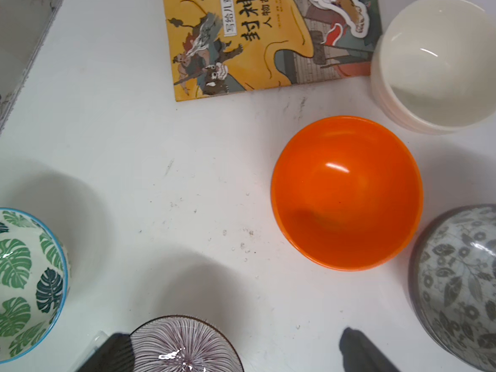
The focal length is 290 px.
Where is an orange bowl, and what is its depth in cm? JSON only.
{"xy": [345, 180], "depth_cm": 27.0}
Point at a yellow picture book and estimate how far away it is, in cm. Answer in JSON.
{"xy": [272, 0], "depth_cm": 30.9}
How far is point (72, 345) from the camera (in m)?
0.287
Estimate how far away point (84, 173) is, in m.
0.306
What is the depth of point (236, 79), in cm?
30.7
